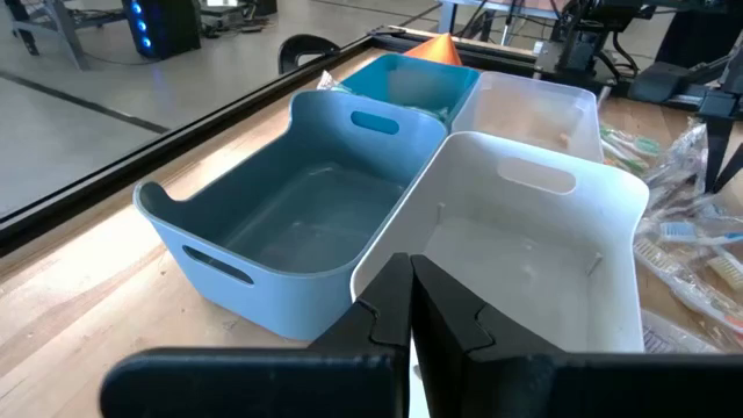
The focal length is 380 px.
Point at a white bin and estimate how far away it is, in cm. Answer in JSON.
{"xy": [519, 214], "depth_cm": 30.6}
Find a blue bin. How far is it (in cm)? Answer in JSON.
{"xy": [269, 233], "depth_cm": 30.4}
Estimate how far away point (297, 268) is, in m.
0.280
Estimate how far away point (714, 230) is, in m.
0.318
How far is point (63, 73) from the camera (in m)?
2.654
